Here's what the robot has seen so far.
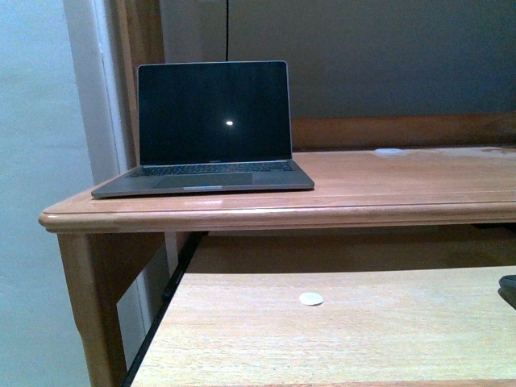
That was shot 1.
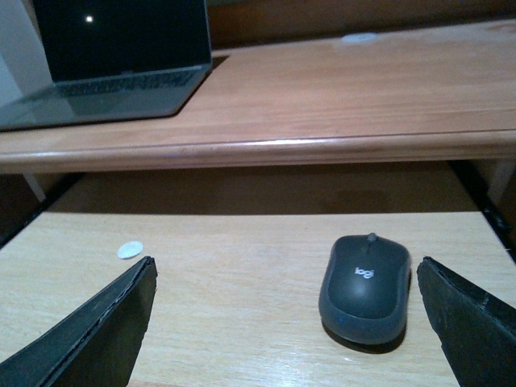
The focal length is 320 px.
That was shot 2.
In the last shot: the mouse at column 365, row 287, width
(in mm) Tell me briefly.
Somewhere near 57 mm.

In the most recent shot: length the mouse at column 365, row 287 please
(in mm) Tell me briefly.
80 mm end to end.

